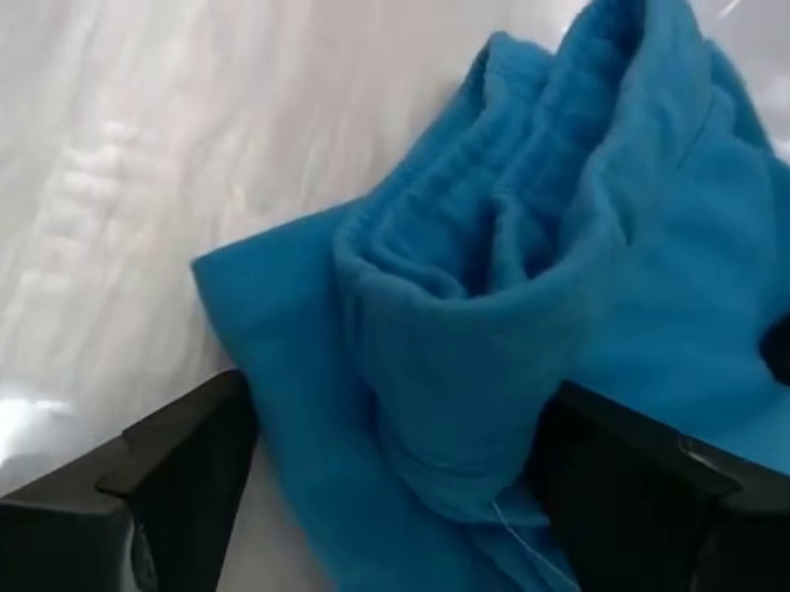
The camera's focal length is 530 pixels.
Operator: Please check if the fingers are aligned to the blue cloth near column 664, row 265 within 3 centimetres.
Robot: no
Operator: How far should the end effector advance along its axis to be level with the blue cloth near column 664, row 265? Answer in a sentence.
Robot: Depth-wise, along the approach, the blue cloth near column 664, row 265 lies in front of the fingers by 1.5 centimetres.
